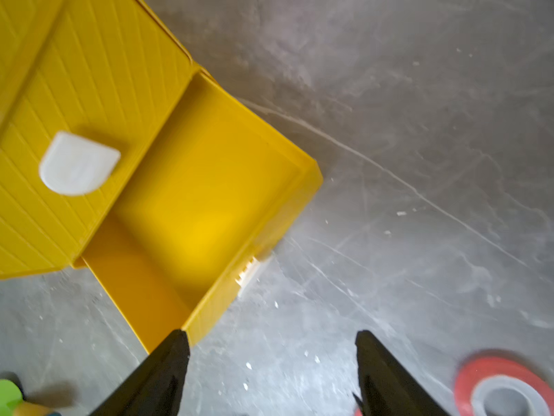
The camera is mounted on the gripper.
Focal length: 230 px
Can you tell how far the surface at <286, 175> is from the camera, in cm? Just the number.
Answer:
22
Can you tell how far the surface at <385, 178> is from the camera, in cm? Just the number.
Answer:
19
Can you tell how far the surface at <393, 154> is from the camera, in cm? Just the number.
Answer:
19
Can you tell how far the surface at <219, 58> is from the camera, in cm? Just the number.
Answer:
25
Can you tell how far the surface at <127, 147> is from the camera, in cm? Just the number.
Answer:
16
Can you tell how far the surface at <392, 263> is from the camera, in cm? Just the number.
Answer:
19
